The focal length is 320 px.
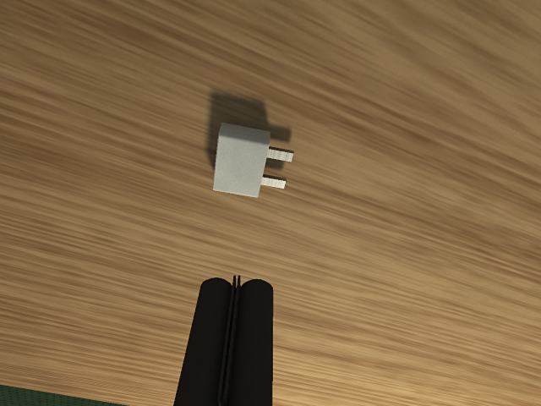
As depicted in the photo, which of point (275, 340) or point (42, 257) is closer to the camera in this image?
point (42, 257)

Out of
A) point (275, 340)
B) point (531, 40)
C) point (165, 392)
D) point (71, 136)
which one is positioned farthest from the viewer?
point (165, 392)

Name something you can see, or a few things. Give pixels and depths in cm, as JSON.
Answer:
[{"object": "plug", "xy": [245, 161], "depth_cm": 20.2}]

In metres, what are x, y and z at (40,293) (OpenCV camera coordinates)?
(-0.231, 0.091, 0.320)

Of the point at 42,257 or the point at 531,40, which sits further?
the point at 42,257

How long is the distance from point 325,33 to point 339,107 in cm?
4.4

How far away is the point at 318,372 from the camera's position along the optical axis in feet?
1.37

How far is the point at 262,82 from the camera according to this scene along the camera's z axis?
0.621 feet

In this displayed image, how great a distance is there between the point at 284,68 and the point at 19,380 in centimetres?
55.1

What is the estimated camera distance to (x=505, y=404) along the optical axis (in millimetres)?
471

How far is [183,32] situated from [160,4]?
16mm

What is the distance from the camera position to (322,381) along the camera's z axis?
0.43m

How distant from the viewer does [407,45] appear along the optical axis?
17.6 cm

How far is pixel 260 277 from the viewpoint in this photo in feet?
0.98

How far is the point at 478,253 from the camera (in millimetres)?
275

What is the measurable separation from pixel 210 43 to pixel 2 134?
0.16 m

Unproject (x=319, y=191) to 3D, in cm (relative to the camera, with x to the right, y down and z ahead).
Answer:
(3.7, -0.9, 23.8)

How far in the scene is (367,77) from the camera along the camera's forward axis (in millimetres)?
186
